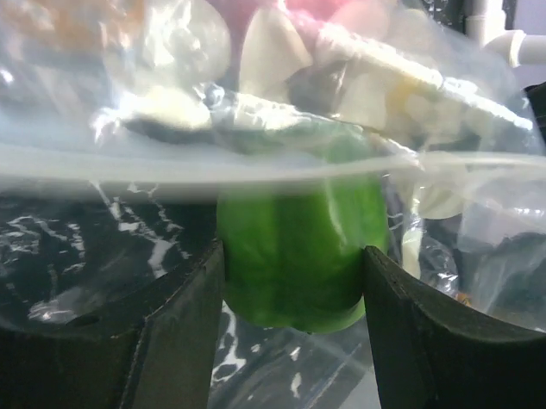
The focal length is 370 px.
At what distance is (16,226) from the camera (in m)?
0.14

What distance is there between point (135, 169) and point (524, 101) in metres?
0.16

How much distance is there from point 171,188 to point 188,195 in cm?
1.0

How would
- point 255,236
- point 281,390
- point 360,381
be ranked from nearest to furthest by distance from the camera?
point 255,236 → point 281,390 → point 360,381

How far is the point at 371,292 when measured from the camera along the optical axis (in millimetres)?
120

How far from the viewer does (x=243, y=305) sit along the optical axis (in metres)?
0.14

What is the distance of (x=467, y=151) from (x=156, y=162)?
13.9cm

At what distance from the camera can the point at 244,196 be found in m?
0.13

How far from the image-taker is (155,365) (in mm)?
74

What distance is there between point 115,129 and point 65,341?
0.395 feet

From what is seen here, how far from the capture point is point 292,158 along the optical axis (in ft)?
0.44

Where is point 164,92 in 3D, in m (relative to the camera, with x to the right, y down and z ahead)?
(-0.045, -0.047, 0.160)

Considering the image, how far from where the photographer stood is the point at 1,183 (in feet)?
0.43

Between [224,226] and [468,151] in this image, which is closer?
[224,226]

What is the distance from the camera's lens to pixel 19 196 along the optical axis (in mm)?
135

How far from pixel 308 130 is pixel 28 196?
0.10m

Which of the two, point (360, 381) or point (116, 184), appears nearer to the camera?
point (116, 184)

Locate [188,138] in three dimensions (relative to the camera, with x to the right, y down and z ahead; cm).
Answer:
(-3.7, -3.0, 17.0)

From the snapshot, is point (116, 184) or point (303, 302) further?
point (116, 184)

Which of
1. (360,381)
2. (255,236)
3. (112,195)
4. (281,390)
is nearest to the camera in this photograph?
(255,236)

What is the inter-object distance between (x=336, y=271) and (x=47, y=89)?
0.386 ft

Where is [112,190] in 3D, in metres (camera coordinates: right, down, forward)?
(-0.065, -0.006, 0.157)

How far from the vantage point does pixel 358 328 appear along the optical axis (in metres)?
0.35
